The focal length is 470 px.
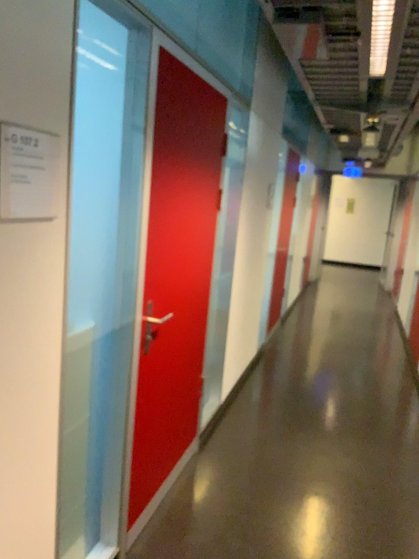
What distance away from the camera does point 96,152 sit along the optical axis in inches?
63.2

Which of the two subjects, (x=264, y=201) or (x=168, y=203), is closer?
(x=168, y=203)

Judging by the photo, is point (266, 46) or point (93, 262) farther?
point (266, 46)

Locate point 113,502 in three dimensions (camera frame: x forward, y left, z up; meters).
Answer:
(2.00, 0.40, -0.97)

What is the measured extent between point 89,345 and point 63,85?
0.91 meters

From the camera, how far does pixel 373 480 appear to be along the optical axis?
2795mm

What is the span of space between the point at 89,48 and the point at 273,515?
227 centimetres

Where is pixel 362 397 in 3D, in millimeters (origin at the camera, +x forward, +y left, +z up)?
(3969, -1295, -1045)

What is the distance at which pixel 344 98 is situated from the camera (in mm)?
3209

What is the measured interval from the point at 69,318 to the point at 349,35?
1588 mm

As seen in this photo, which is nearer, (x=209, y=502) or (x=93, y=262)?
(x=93, y=262)

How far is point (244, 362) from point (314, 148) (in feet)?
7.88

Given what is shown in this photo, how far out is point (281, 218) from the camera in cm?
491

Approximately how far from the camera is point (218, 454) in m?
2.91

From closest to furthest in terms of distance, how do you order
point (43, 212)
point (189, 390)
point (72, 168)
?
point (43, 212) < point (72, 168) < point (189, 390)

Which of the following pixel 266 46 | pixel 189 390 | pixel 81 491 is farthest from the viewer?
pixel 266 46

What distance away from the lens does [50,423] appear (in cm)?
137

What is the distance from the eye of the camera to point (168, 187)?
78.7 inches

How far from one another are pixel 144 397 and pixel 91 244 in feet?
2.54

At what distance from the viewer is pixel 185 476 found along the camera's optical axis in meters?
2.64

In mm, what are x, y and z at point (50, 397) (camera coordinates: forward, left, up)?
(1352, 455, -356)

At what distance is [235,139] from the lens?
293cm

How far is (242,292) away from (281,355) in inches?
57.4
